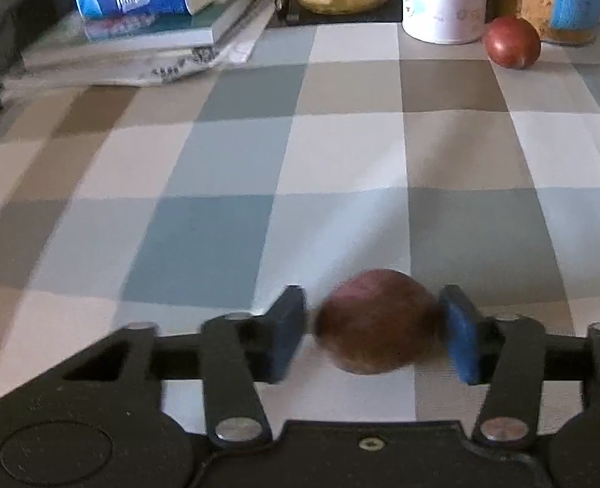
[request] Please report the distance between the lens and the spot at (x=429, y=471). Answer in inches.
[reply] roughly 2.1 in
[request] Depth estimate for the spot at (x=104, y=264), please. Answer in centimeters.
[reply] roughly 20.7 cm
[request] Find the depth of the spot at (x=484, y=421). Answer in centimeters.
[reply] roughly 6.2 cm
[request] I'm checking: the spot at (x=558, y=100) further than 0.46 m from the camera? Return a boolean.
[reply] false
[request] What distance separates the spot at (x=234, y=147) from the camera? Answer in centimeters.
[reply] roughly 24.7 cm
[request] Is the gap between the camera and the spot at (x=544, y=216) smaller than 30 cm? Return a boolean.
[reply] true
